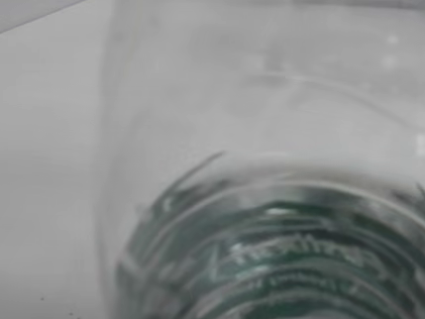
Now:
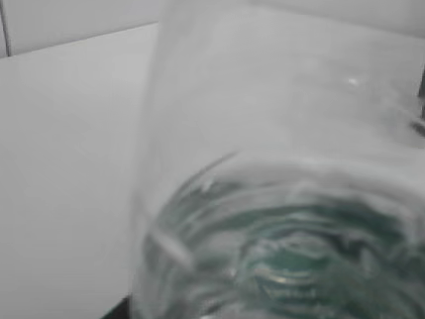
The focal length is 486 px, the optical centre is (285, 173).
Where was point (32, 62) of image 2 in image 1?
out of view
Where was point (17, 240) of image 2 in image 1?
out of view
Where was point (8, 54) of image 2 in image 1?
out of view
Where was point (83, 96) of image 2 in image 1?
out of view
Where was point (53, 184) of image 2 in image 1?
out of view
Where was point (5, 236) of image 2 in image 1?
out of view
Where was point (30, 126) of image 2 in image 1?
out of view
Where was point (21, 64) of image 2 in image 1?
out of view
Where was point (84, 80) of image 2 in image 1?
out of view
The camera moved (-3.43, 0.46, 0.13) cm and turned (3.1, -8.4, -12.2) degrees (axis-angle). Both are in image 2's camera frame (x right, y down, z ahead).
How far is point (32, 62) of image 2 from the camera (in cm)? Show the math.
In image 1: out of view, so can't triangulate
Depth: about 38.2 cm
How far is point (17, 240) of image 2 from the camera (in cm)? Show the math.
In image 1: out of view, so can't triangulate
Depth: about 20.3 cm
